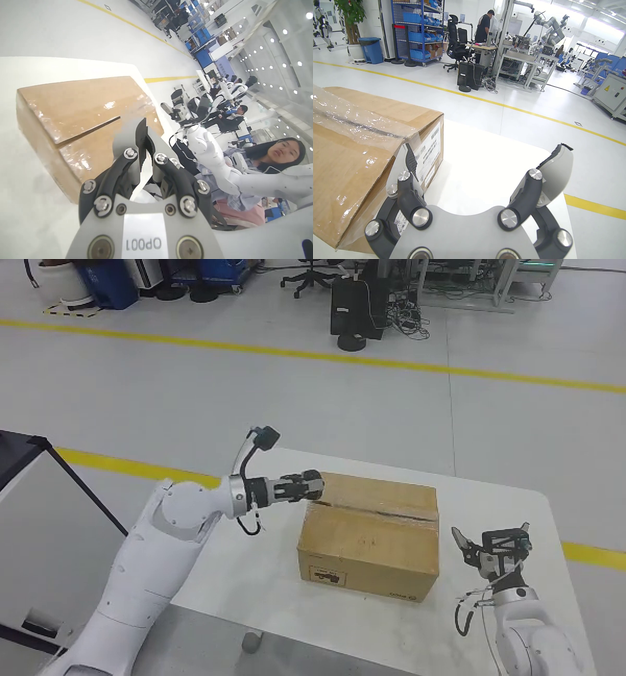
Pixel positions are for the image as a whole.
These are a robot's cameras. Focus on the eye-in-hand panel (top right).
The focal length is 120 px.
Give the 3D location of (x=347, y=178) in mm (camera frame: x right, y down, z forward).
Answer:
(-132, 52, 127)

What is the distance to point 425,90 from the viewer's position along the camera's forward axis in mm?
2012

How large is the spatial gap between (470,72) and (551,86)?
2647 millimetres

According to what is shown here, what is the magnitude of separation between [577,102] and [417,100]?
350.2cm

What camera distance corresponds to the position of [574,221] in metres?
0.82

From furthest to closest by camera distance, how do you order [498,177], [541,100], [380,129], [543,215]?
[541,100]
[498,177]
[380,129]
[543,215]

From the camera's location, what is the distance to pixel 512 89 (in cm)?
261.6

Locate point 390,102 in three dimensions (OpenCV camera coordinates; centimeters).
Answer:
(-16.0, -6.0, 24.8)

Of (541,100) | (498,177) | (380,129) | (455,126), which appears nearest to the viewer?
(380,129)

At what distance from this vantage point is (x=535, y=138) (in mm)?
1482

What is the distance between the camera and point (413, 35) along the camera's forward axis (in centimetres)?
253.4

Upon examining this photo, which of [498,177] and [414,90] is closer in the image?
[498,177]

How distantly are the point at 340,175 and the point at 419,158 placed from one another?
0.10 metres

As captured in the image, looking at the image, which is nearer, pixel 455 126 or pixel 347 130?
pixel 347 130

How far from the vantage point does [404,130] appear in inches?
6.18

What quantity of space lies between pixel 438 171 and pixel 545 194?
0.994 ft

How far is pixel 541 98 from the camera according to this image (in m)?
2.46

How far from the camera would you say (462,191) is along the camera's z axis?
308 millimetres

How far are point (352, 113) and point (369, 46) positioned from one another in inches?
136.98

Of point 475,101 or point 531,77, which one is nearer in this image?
point 475,101

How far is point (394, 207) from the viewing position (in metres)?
0.08

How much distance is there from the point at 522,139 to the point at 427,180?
1.41m

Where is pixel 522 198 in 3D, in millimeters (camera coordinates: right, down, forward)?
(31, 37, 64)
